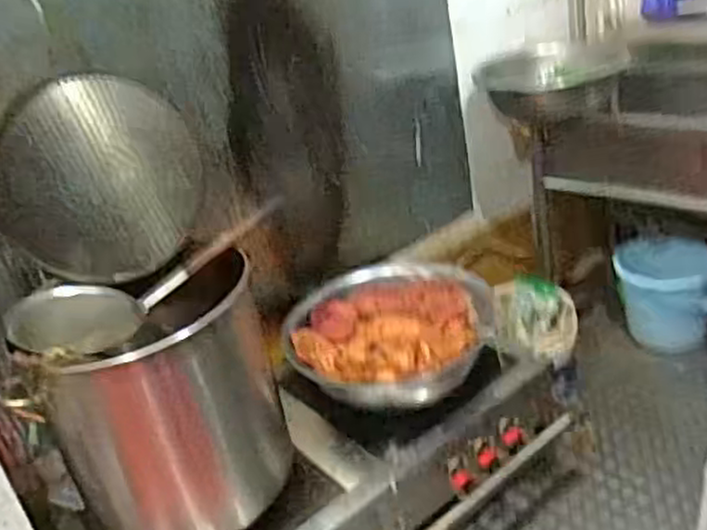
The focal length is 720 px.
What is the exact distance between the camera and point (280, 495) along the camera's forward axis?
5.187 feet

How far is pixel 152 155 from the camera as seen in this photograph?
159.2cm

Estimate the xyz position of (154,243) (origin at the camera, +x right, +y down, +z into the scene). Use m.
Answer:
(-0.458, -0.050, 1.644)

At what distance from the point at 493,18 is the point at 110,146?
4.380ft

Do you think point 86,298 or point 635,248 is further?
point 635,248

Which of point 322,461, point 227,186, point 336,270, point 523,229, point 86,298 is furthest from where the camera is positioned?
point 523,229

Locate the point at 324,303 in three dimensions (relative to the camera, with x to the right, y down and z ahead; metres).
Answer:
(-0.078, 0.102, 1.950)

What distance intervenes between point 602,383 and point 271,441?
1166 mm

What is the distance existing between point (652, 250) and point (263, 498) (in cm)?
134.3

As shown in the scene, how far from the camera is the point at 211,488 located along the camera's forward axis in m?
1.526

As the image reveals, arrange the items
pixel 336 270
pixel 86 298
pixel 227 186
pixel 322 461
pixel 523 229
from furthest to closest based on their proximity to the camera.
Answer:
pixel 523 229
pixel 336 270
pixel 227 186
pixel 322 461
pixel 86 298

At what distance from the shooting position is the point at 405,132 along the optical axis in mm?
2110

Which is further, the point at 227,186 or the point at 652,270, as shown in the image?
the point at 652,270

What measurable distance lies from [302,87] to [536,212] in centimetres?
86.0

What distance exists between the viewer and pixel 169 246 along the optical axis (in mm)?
1652

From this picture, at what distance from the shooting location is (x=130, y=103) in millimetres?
1540

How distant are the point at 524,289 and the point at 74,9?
137.9 centimetres

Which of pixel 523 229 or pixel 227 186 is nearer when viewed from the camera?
pixel 227 186

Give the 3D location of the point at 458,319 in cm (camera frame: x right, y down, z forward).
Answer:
(25.6, 13.2, 180.7)

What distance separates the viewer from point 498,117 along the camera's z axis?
2.140m

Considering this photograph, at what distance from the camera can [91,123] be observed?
60.02 inches

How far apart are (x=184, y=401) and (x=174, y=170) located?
0.514m

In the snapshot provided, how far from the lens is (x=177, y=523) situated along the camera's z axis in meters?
1.507
